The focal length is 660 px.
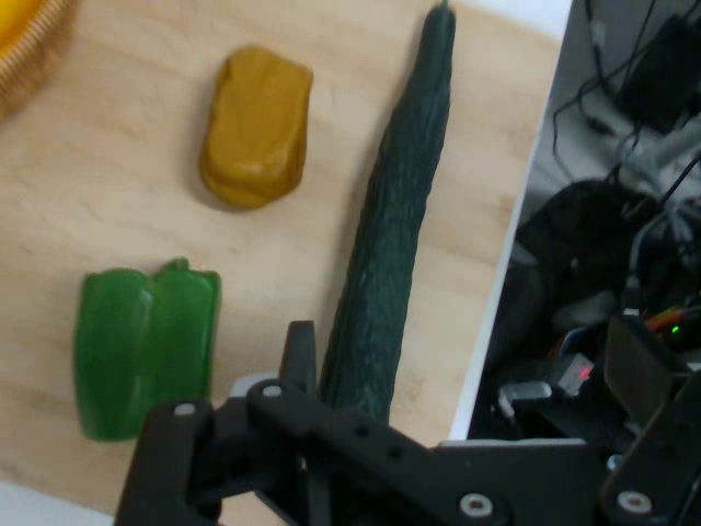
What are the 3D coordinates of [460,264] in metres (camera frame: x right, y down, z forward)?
(0.062, 0.001, 0.378)

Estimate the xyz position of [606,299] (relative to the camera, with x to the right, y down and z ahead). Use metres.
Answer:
(0.286, 0.042, 0.749)

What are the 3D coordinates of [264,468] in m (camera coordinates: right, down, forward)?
(-0.017, 0.042, 0.134)

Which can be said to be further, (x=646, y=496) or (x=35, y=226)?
(x=35, y=226)

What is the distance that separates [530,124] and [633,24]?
99.0 centimetres

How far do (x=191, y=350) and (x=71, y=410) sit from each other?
7.9cm

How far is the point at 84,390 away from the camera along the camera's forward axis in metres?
0.28

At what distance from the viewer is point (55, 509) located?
31.4 cm

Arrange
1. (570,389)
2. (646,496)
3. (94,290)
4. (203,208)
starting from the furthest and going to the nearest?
(570,389)
(203,208)
(94,290)
(646,496)

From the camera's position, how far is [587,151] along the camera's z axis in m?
1.16

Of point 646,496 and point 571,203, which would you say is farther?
point 571,203

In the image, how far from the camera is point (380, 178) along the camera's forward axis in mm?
359

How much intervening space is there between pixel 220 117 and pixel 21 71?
0.320 feet

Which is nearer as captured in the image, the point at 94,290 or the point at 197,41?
the point at 94,290

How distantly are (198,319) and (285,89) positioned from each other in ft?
0.44

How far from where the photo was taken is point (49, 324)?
330 mm

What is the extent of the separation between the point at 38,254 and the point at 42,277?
1.2cm

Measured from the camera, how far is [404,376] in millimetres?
352

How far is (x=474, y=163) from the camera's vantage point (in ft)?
1.30

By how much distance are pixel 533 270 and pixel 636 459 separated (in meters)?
0.74

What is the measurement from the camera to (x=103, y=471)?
1.041 feet

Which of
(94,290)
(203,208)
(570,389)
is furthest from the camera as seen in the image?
(570,389)

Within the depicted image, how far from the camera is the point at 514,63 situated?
1.378 ft
